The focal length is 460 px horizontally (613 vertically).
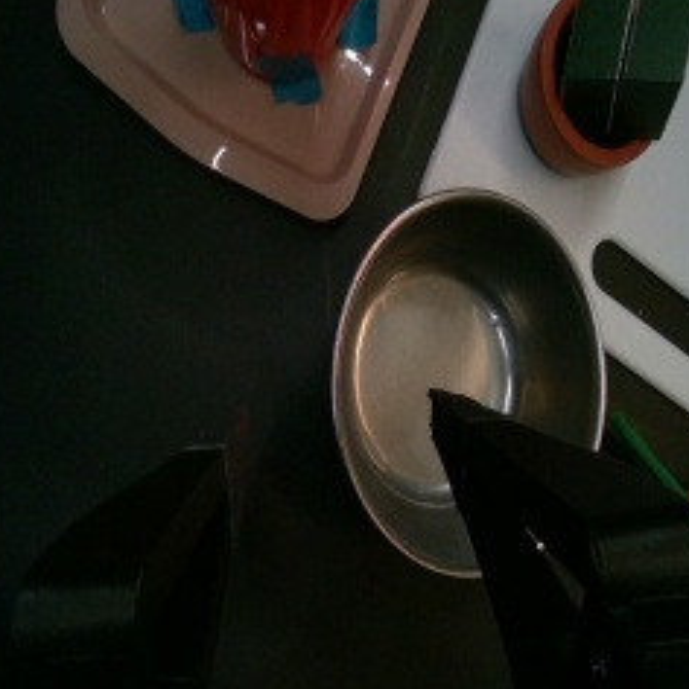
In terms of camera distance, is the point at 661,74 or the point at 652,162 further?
the point at 652,162

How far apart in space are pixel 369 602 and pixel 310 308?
0.392 ft

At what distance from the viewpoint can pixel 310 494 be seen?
0.234 meters

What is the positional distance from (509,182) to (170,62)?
177mm

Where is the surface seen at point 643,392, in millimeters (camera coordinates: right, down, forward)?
(168, 20, 258)

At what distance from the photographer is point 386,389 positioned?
9.06 inches

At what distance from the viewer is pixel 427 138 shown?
0.786 feet

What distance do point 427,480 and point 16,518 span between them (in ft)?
0.653

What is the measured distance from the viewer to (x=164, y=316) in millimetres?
222

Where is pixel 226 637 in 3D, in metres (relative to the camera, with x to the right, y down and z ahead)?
(-0.060, 0.111, 0.227)

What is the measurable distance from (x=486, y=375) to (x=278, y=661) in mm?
152

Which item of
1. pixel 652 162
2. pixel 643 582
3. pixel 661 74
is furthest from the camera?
pixel 652 162

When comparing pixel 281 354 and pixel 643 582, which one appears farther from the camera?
pixel 281 354

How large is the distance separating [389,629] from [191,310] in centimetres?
16.1

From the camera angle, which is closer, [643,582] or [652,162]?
[643,582]

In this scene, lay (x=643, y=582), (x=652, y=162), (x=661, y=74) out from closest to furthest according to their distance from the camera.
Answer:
(x=643, y=582) → (x=661, y=74) → (x=652, y=162)

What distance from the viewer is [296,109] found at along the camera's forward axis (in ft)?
0.753

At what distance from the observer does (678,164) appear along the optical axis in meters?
0.255

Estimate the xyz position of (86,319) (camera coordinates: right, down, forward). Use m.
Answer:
(-0.124, -0.009, 0.216)

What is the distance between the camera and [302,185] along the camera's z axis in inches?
8.78

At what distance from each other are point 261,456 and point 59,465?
0.096m

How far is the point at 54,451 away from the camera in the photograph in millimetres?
214

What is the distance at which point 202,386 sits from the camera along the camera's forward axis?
225 mm
